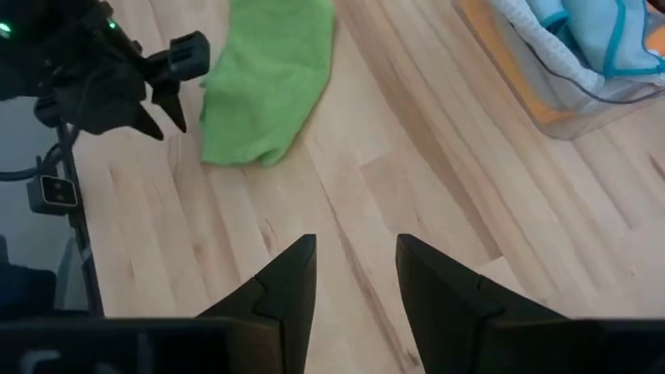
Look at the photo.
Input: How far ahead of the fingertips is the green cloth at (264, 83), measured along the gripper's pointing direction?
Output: 15 inches
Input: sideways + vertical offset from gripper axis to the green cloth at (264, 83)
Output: left: 4 inches, then up: 1 inch
